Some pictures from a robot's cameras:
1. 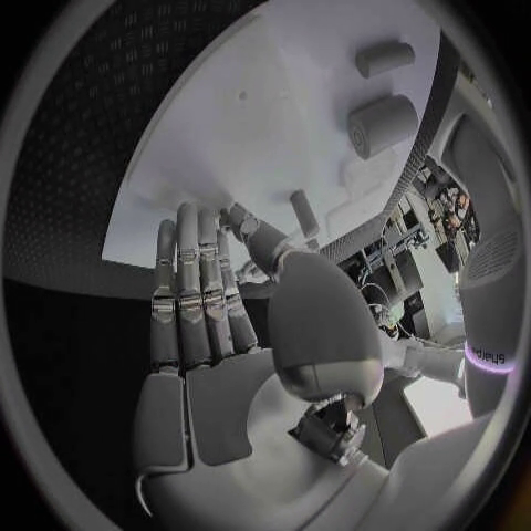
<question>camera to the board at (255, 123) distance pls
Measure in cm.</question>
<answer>8cm or so.</answer>
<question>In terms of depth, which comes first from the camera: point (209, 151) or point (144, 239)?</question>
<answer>Point (209, 151), by the look of it.</answer>
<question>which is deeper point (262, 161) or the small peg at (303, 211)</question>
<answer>My answer is the small peg at (303, 211).</answer>
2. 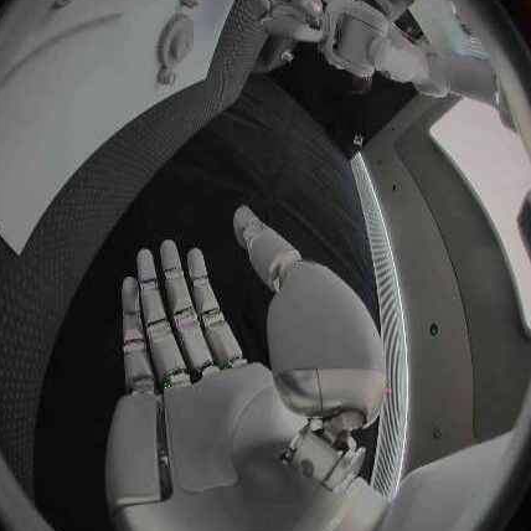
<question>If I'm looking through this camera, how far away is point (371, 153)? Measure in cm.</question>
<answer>The camera is 231cm from point (371, 153).</answer>
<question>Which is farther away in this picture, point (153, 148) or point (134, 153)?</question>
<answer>Looks like point (153, 148).</answer>
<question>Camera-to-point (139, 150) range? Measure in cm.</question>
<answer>Looks like 18cm.</answer>
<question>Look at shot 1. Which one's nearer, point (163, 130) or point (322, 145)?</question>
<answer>The nearer one is point (163, 130).</answer>
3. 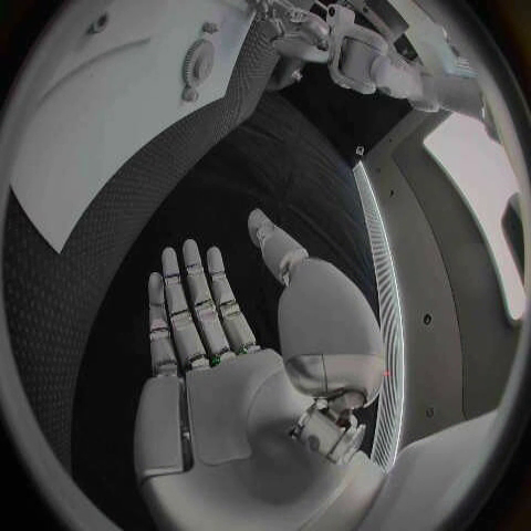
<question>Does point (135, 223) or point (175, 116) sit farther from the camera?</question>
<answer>Point (135, 223) is further.</answer>
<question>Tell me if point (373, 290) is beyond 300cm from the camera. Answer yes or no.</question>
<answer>no</answer>
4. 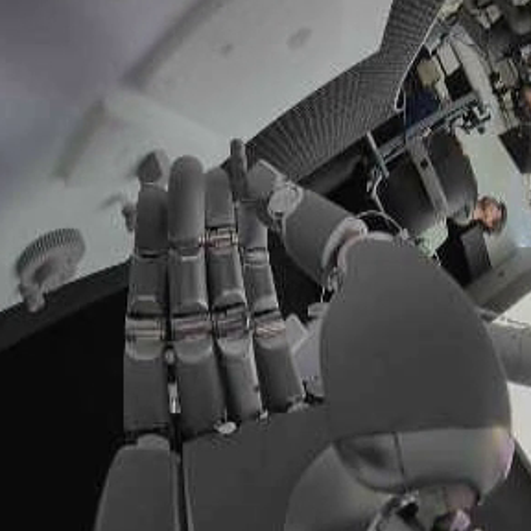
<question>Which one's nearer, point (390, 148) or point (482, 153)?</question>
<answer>Point (390, 148), it seems.</answer>
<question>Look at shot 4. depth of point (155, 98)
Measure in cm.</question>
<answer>That's 12cm.</answer>
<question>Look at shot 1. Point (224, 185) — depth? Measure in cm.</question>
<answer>Somewhere near 11cm.</answer>
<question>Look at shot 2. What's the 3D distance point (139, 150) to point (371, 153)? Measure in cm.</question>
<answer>Roughly 324cm in a straight line.</answer>
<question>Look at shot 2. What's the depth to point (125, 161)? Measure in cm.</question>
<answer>About 16cm from the camera.</answer>
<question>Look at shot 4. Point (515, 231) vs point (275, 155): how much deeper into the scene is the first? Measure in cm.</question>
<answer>About 183cm.</answer>
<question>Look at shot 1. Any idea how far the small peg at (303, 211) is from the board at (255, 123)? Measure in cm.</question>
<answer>Just about 7cm.</answer>
